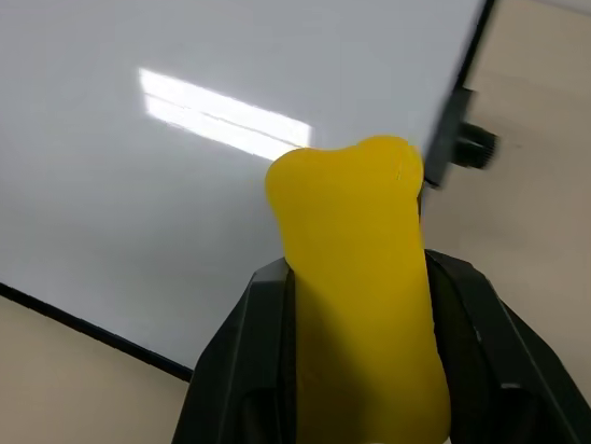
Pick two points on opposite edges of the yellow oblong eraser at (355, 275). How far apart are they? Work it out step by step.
Real span ≈ 6.1 cm
Edge pixels: (341, 150), (374, 442)
Apparent span = √((374 - 341)² + (442 - 150)²) = 294 px
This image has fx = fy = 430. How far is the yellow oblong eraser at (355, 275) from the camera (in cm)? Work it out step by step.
Depth = focal length × real span / apparent span = 430 × 6.1 / 294 = 8.9 cm
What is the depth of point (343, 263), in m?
0.086
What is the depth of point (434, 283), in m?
0.087
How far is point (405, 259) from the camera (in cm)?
8.5
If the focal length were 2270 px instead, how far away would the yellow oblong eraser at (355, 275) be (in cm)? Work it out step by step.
Depth = focal length × real span / apparent span = 2270 × 6.1 / 294 = 47.1 cm
